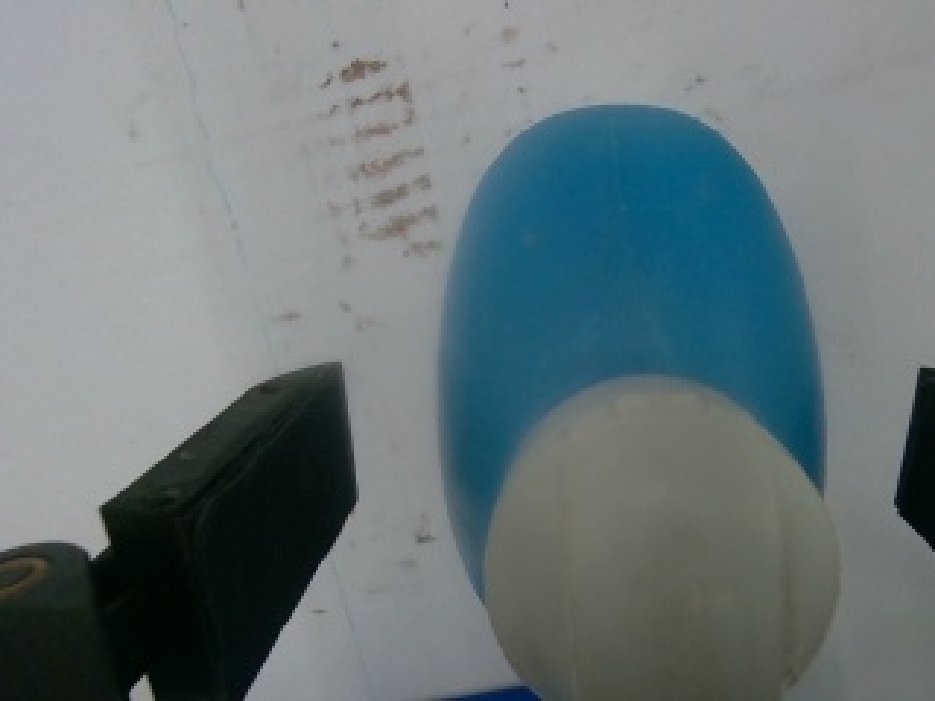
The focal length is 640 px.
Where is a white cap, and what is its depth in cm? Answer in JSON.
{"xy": [661, 562], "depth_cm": 4.9}
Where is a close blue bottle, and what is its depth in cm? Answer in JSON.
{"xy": [632, 392], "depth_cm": 6.0}
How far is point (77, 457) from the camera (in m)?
0.246
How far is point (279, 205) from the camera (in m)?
0.231
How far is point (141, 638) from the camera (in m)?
0.060
